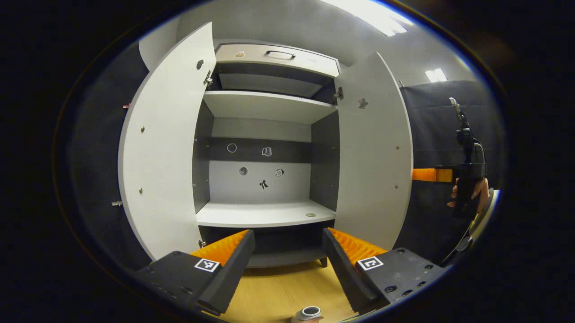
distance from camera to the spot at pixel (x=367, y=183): 0.347 m
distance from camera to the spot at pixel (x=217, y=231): 0.563 m
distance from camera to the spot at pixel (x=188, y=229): 0.268 m
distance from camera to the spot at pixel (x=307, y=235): 0.644 m
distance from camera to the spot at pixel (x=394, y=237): 0.226 m
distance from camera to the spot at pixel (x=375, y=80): 0.281 m
